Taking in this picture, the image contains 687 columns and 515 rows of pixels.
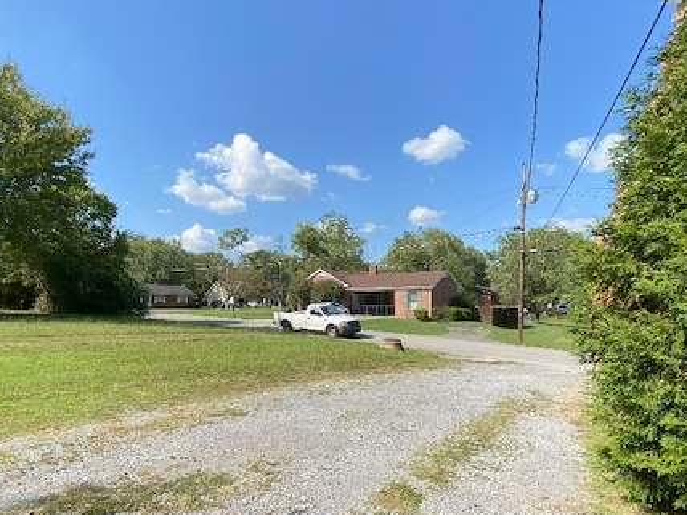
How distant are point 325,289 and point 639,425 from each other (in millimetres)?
34393

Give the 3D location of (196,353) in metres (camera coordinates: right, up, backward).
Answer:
(-3.78, -2.50, -11.81)

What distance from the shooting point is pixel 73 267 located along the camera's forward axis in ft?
82.5

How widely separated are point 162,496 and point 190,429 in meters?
2.12

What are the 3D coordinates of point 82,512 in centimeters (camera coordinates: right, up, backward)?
(-200, -196, -336)

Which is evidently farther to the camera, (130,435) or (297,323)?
(297,323)

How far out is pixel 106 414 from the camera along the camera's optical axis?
628cm

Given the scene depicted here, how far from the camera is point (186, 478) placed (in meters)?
4.15

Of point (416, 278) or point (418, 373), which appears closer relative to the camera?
point (418, 373)

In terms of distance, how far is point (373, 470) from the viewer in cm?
459

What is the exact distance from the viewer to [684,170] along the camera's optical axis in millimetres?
3856

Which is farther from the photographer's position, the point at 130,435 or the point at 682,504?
the point at 130,435

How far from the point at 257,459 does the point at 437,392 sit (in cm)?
504

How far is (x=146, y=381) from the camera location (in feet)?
28.2

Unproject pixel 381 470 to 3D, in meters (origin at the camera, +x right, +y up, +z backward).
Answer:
(0.37, -2.16, -4.60)

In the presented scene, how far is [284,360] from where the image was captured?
11.7m

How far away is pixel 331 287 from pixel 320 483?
3382cm

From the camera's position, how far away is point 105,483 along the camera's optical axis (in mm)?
3940

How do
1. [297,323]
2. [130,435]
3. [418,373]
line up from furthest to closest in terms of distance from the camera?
1. [297,323]
2. [418,373]
3. [130,435]

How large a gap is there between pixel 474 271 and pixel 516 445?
5252 centimetres

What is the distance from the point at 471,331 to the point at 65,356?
21173mm

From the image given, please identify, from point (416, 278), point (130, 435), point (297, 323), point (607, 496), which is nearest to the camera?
point (607, 496)

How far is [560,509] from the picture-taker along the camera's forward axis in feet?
12.9
